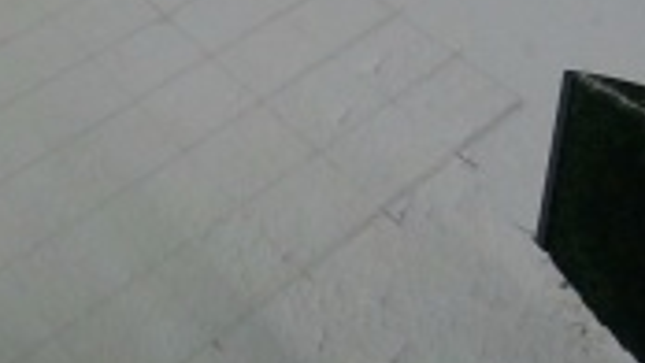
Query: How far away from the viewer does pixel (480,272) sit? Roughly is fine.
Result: 7 in
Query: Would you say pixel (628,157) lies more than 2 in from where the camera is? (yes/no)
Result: yes
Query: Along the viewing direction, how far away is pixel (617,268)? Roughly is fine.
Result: 4 in
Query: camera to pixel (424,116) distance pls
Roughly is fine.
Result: 8 in
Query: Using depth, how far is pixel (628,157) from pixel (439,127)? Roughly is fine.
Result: 4 in
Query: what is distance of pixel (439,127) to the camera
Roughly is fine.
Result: 8 in
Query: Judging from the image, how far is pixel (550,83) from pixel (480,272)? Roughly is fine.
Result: 2 in
